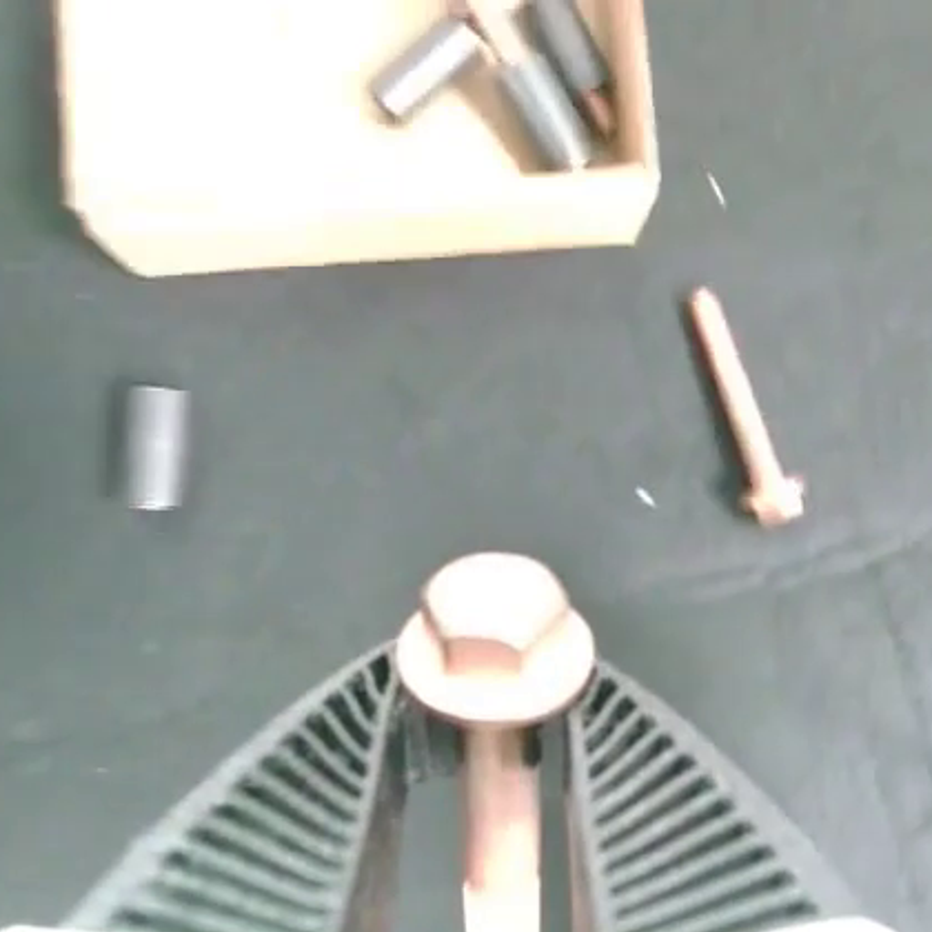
What's the as-the-crow-flies distance from the loose sleeve at pixel (154,444) to the bolt at pixel (500,777)? A rough figure will do.
0.20 metres
Estimate depth: the loose sleeve at pixel (154,444). A rough figure will do.
0.28 metres
From this vantage point, how far off is the bolt at pixel (500,777)? A rough figure will do.
0.12 metres
How much does the loose sleeve at pixel (154,444) measure along its longest side? A rough figure will do.
0.03 metres
